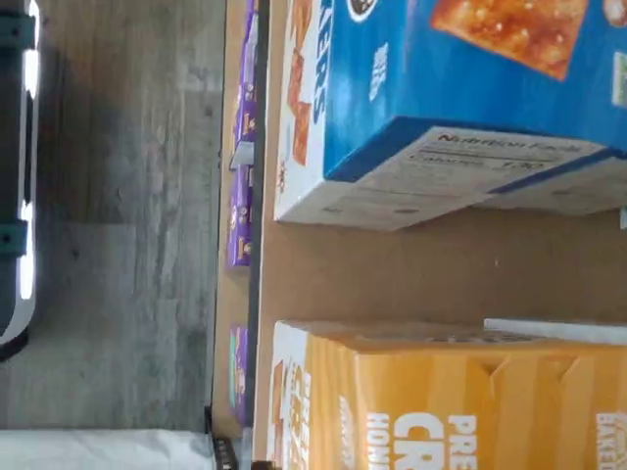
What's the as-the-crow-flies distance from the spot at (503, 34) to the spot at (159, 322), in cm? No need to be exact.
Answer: They're about 96 cm apart.
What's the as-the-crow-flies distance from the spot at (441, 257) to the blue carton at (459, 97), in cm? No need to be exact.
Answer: They're about 23 cm apart.
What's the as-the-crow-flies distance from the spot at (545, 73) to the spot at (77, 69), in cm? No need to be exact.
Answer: They're about 104 cm apart.
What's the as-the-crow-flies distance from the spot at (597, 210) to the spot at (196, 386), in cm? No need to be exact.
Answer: They're about 82 cm apart.
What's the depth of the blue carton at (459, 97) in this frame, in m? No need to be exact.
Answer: 0.13 m from the camera.
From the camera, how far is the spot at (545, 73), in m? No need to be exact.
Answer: The spot at (545, 73) sits about 0.14 m away.
